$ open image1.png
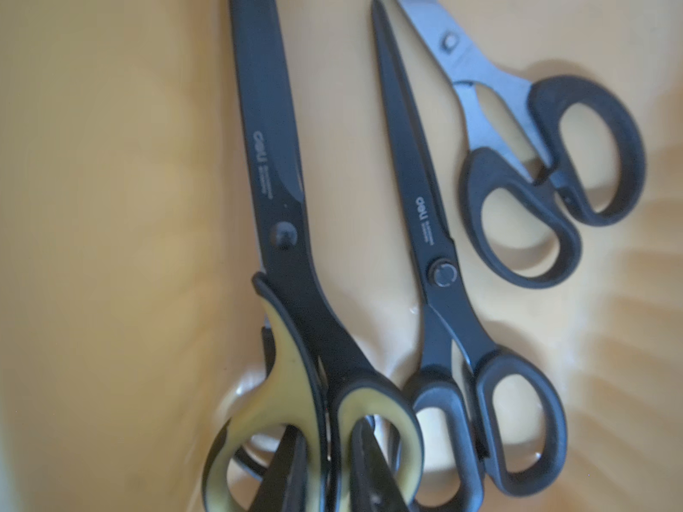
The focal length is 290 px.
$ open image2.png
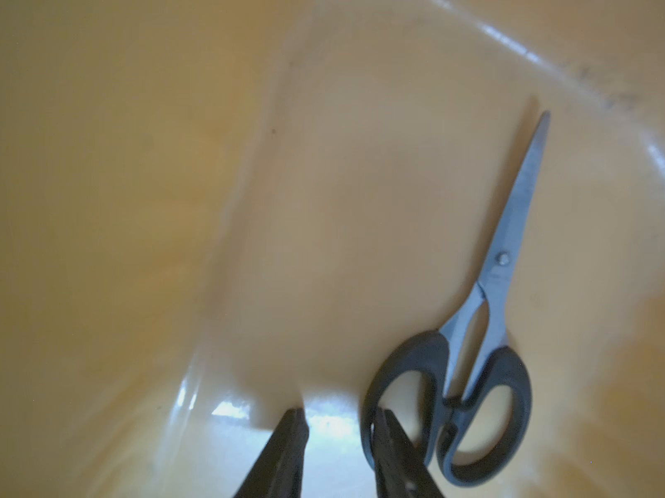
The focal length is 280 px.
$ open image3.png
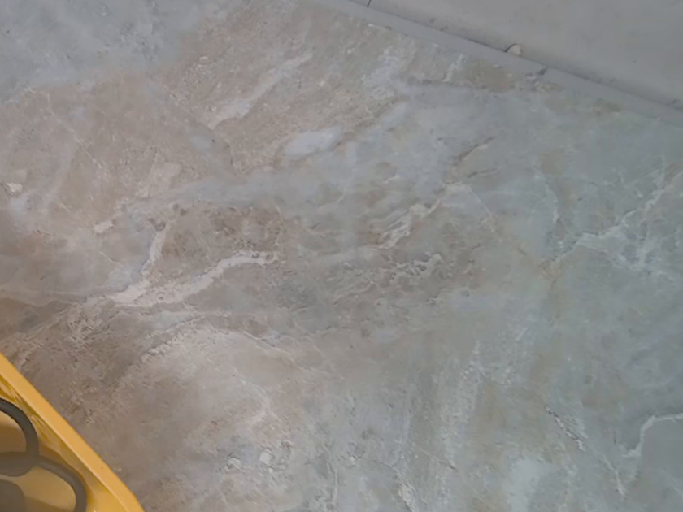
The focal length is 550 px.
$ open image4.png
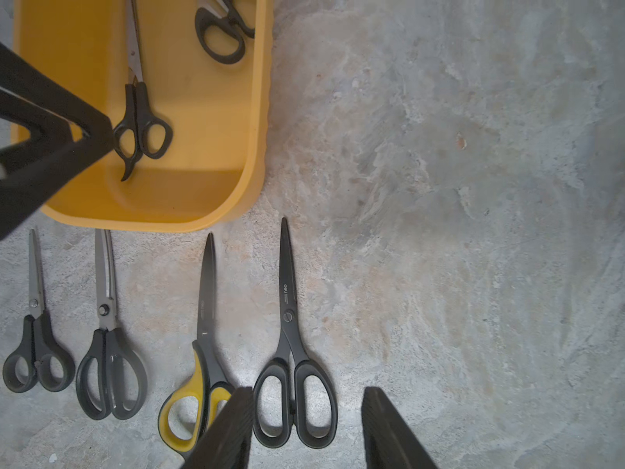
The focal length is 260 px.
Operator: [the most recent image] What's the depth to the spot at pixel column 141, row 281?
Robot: 23.3 cm.
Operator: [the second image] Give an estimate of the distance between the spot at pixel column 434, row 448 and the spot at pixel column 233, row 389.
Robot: Around 7.1 cm.
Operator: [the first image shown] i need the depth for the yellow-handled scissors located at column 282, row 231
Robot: Depth: 7.7 cm.
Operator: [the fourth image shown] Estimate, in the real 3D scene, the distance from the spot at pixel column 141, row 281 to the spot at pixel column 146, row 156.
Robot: Roughly 10.4 cm in a straight line.
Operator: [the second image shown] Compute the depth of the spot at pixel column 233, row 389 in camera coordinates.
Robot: It's about 8.8 cm away.
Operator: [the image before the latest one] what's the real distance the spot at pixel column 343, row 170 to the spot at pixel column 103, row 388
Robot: 18.1 cm or so.
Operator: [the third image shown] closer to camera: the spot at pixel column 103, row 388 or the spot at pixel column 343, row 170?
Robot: The spot at pixel column 103, row 388 is closer to the camera.
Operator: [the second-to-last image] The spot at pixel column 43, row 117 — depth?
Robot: 29.7 cm or so.
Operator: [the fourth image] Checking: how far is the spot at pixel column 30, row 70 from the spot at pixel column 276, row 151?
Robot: approx 14.5 cm
